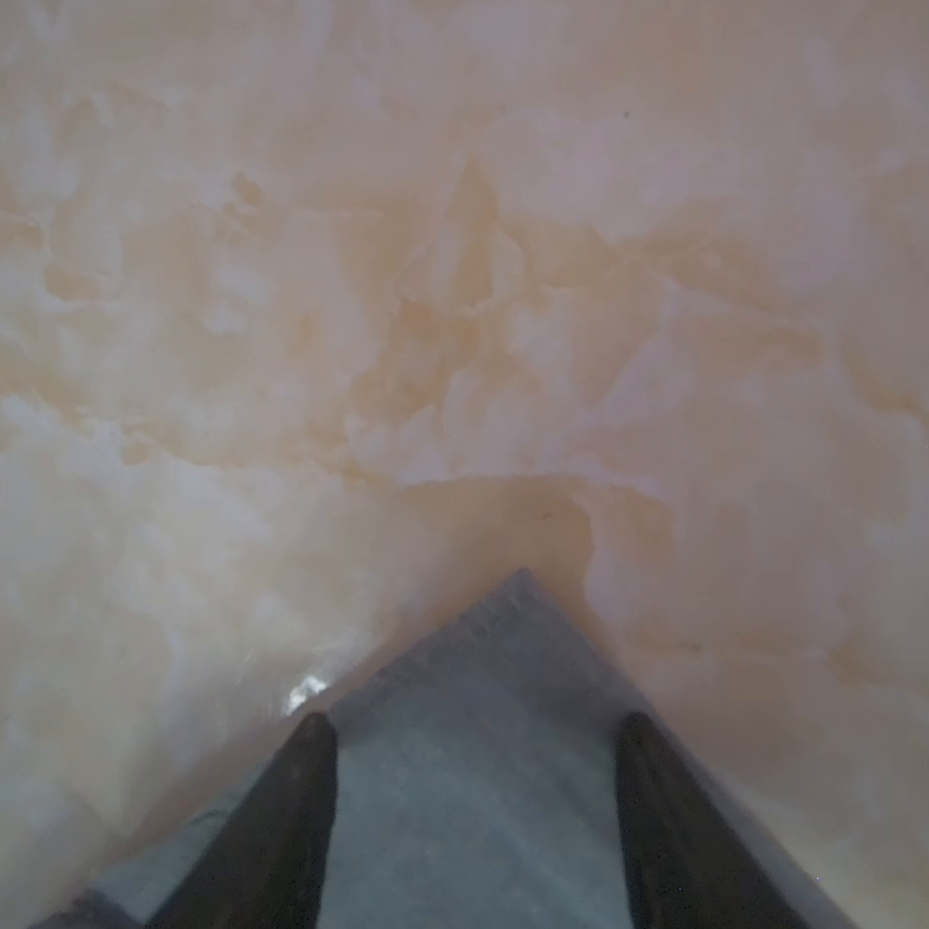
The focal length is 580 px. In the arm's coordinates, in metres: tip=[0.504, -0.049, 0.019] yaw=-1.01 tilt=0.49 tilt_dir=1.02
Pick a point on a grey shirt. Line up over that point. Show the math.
Grey shirt: pixel (470, 797)
Where the gripper would land: (476, 723)
Error right in the image ≈ -0.001 m
Error up in the image ≈ -0.013 m
Image right, in the arm's axes = (cos(yaw), sin(yaw)) = (cos(-1.01), sin(-1.01)) = (0.532, -0.847)
Image up, in the arm's axes = (-sin(yaw), cos(yaw)) = (0.847, 0.532)
Move = error right · image right + error up · image up = -0.001 · (0.532, -0.847) + (-0.013) · (0.847, 0.532) = (-0.012, -0.006) m
New position = tip + move = (0.504, -0.049) + (-0.012, -0.006) = (0.492, -0.055) m
Distance to move = √((-0.012)² + (-0.006)²) = 0.013 m
Lined up to begin with (within 0.02 m)? 0.013 < 0.02, so yes
